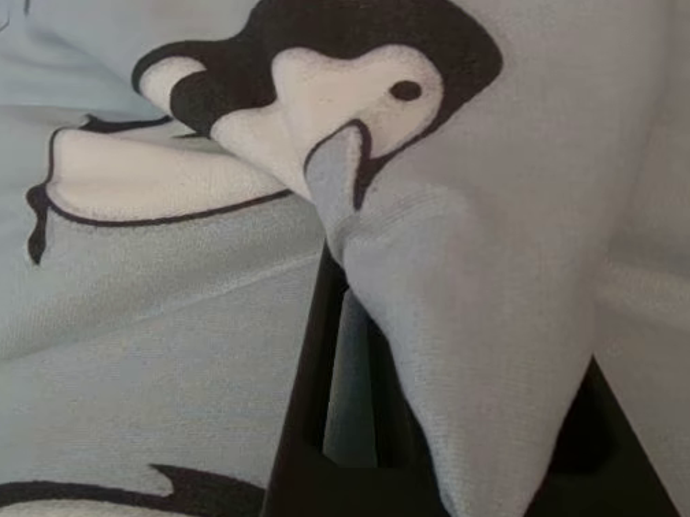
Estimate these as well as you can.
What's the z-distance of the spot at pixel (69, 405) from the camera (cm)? About 12.3 centimetres
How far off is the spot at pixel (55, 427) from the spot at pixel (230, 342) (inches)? About 1.0 inches
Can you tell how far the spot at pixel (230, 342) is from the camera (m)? About 0.126 metres
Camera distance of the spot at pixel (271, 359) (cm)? About 12.4 centimetres
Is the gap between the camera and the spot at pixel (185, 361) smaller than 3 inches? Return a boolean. False
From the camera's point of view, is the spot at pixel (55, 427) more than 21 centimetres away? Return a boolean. False
